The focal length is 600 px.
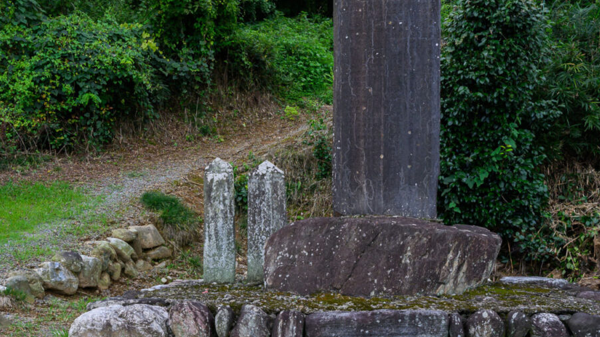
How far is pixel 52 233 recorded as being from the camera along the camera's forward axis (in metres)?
6.63

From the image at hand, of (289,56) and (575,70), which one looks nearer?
(575,70)

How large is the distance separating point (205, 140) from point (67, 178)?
3.23 metres

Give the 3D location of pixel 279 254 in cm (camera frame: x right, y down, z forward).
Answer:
(-16, 67, 464)

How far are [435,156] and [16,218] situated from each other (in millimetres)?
4997

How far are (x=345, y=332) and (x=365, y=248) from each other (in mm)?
734

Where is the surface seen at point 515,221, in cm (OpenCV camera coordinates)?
(226, 56, 653)

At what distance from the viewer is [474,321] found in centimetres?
402

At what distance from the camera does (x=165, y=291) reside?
4747 millimetres

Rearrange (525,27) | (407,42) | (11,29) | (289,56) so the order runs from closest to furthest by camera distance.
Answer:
(407,42) → (525,27) → (11,29) → (289,56)

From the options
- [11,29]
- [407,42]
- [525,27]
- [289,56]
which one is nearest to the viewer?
[407,42]

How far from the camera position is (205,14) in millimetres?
11681

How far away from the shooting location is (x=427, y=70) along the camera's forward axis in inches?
194

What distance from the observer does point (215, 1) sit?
11.6 m

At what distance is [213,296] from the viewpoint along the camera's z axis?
176 inches

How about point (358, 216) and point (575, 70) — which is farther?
point (575, 70)

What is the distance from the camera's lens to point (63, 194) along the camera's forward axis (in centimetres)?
809

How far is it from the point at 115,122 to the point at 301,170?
13.4 feet

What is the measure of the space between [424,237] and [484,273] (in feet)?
1.73

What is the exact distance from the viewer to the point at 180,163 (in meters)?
10.2

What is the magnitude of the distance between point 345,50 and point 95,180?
5462mm

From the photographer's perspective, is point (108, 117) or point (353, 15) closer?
point (353, 15)

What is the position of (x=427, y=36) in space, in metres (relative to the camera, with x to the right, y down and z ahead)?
(1.02, -1.06, 4.92)
